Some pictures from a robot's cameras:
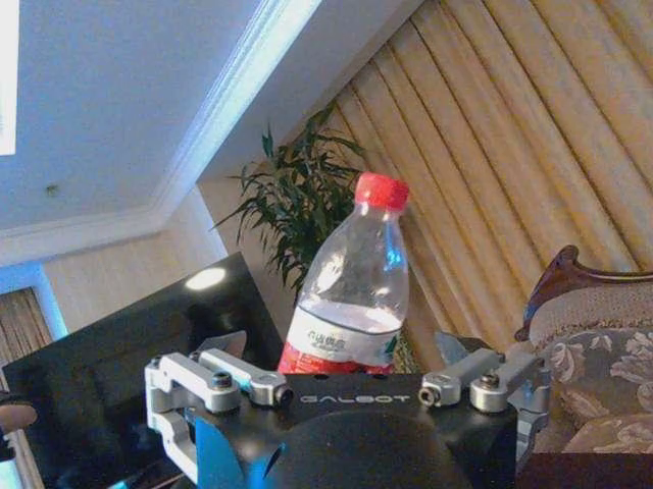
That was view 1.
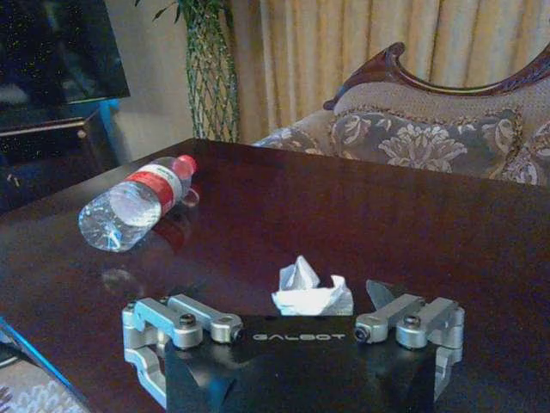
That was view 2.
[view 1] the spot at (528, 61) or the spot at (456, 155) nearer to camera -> spot at (528, 61)
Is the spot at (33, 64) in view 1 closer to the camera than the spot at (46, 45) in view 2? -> yes
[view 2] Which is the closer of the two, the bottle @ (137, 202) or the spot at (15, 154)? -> bottle @ (137, 202)
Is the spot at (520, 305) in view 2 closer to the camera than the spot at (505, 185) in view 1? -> yes
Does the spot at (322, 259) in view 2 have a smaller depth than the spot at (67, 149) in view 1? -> yes
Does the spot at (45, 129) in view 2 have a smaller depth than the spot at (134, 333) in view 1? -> yes
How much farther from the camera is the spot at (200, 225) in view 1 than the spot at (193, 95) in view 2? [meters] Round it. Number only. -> 0.9
